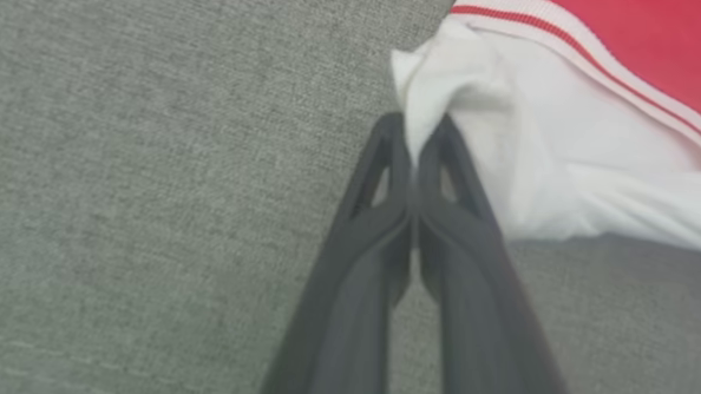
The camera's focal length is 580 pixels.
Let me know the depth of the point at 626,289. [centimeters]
Close to 17cm.
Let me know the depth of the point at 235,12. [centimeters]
Close to 15cm.
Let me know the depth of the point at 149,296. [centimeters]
Close to 15cm.
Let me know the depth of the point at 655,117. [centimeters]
Close to 16cm.
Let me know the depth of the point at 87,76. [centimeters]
Close to 15cm.
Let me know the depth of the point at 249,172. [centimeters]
Close to 15cm.
